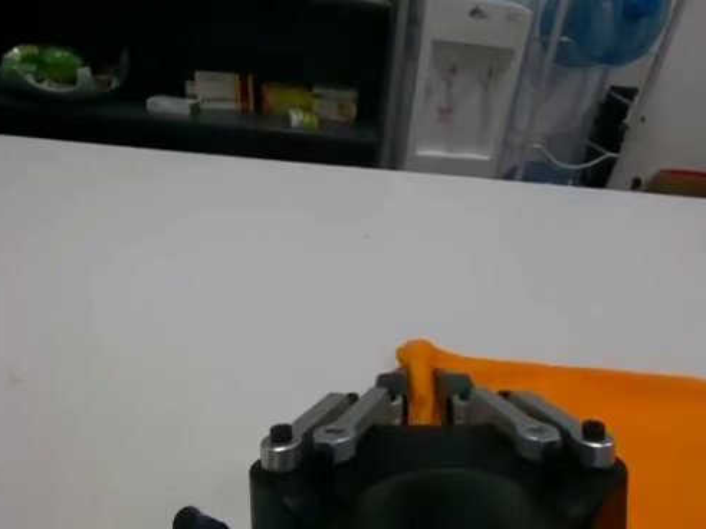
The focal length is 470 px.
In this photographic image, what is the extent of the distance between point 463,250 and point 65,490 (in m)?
0.252

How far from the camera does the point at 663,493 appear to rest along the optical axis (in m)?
0.180

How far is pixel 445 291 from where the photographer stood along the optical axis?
0.287 metres

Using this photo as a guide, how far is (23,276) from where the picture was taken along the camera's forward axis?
27.5cm

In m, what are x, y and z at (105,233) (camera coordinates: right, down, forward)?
(-0.156, -0.020, 0.316)

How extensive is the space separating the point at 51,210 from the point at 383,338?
0.245 meters

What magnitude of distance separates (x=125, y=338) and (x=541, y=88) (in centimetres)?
178.7

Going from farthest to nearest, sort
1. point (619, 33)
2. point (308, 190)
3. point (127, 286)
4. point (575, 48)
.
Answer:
point (575, 48), point (619, 33), point (308, 190), point (127, 286)

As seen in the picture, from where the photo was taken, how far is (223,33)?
1593mm

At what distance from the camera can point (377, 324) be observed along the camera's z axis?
25.9 cm

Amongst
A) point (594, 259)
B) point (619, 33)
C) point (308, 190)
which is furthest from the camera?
point (619, 33)

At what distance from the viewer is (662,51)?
128.2cm

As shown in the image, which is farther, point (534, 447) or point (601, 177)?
point (601, 177)

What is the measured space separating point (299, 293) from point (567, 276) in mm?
180

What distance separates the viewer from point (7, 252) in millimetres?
293

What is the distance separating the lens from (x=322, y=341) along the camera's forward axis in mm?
245

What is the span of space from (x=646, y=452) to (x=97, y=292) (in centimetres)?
28.5

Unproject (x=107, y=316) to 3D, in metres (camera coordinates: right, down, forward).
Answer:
(-0.124, 0.027, 0.252)

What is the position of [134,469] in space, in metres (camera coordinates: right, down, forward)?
(-0.081, 0.077, 0.184)

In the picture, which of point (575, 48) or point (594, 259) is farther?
point (575, 48)

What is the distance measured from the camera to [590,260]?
328 millimetres
